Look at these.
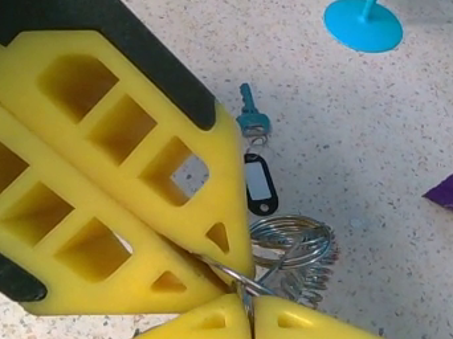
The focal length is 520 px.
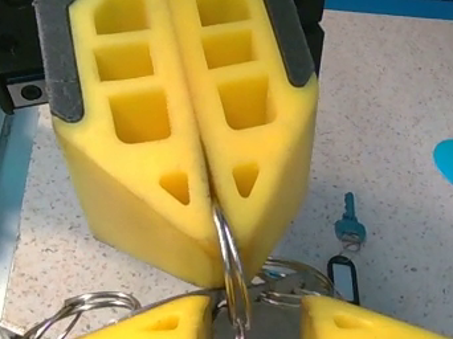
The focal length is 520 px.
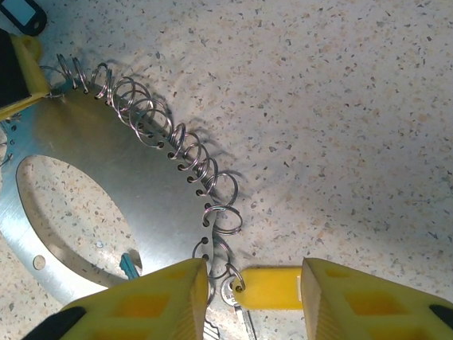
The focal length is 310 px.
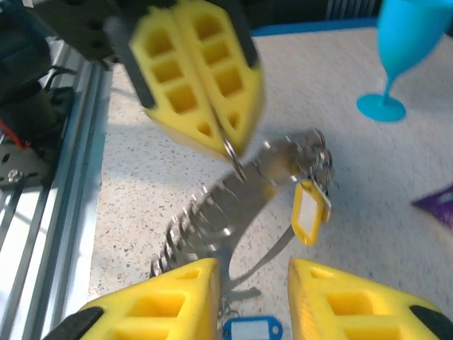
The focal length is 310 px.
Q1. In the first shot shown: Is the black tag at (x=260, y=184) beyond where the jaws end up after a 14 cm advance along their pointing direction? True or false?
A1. true

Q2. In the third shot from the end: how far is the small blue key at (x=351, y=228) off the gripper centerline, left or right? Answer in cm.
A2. 8.2 cm right

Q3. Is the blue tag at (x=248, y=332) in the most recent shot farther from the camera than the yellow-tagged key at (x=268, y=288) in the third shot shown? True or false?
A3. true

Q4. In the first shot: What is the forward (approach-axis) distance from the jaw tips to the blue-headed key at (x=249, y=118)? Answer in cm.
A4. approximately 28.8 cm

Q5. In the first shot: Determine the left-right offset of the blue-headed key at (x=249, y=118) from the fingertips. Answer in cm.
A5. 0.2 cm left

